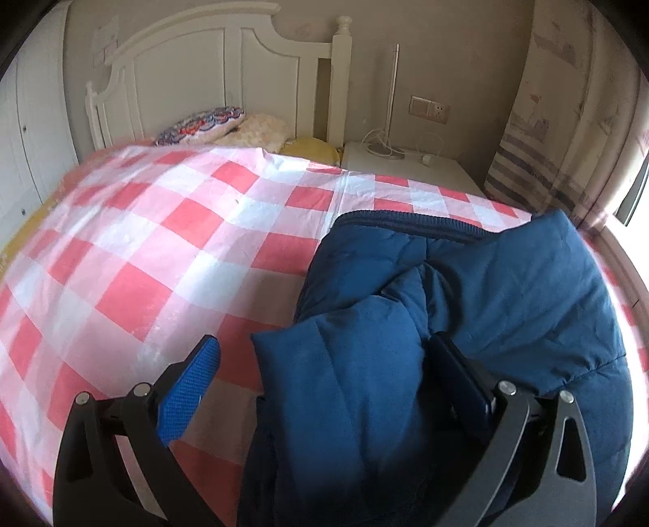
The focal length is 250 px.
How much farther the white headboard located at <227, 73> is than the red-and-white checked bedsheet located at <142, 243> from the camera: 562 millimetres.
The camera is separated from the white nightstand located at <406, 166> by 815 millimetres.
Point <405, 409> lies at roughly 76 millimetres from the camera.
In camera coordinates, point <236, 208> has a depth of 293 millimetres.
